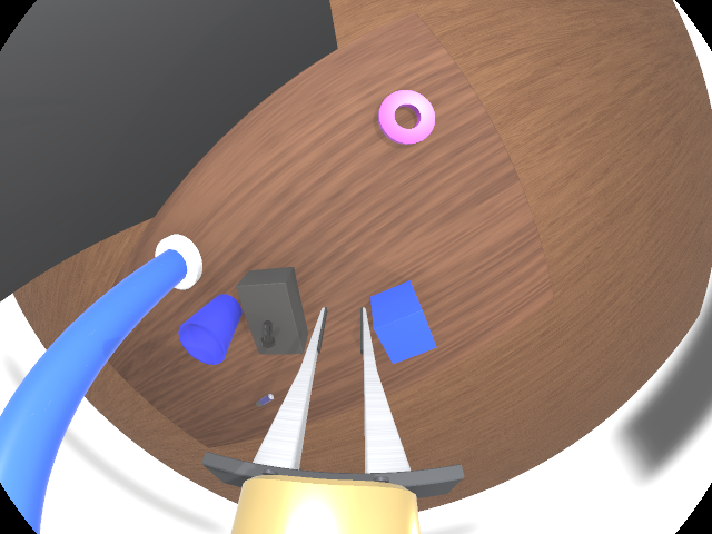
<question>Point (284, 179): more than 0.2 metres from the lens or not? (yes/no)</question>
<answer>yes</answer>
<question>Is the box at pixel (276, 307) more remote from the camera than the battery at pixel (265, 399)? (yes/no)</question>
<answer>no</answer>
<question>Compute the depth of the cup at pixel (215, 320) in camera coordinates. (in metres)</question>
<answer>0.310 metres</answer>
